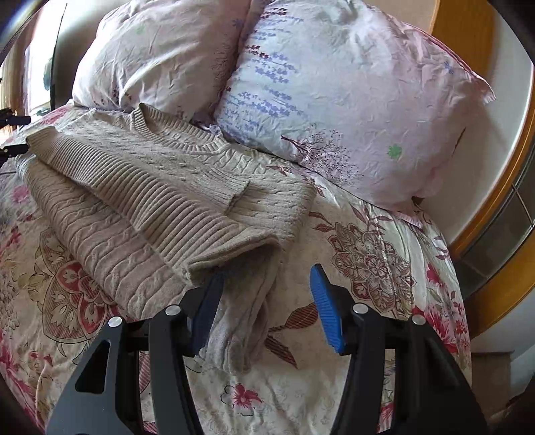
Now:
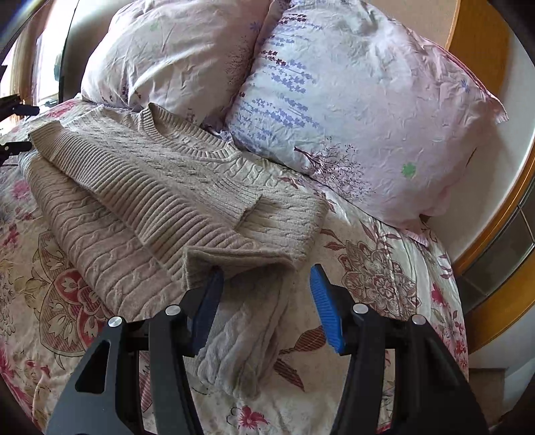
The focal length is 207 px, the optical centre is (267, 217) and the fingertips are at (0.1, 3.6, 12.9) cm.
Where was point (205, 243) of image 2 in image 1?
[195, 227]
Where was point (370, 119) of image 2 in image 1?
[353, 104]
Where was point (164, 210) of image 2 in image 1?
[156, 198]
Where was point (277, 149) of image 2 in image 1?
[264, 139]
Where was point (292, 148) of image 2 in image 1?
[279, 136]
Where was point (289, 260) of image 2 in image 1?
[276, 240]
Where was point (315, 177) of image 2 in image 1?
[303, 164]
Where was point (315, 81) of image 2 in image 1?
[297, 71]
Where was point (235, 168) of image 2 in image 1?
[225, 159]
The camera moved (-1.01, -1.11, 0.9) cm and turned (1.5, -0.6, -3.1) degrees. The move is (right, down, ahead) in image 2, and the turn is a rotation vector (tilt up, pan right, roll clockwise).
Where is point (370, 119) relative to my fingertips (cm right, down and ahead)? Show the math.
Match in image 1: (353, 104)
Lens distortion: too large to triangulate
Depth by eye ≈ 22.9 cm
Right of the camera ≈ 13.9 cm
Down from the camera ≈ -13.1 cm
Offset = (right, down, depth) - fingertips = (13.9, -13.1, 22.9) - (0.1, 3.6, 12.9) = (13.8, -16.7, 10.0) cm
Between the fingers? no
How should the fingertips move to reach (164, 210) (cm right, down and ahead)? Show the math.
Match in image 1: (156, 198)
Lens distortion: too large to triangulate
Depth by eye ≈ 14.7 cm
Right of the camera ≈ -8.0 cm
Down from the camera ≈ -0.5 cm
Offset = (right, down, depth) - fingertips = (-8.0, -0.5, 14.7) - (0.1, 3.6, 12.9) = (-8.1, -4.1, 1.8) cm
Between the fingers? no
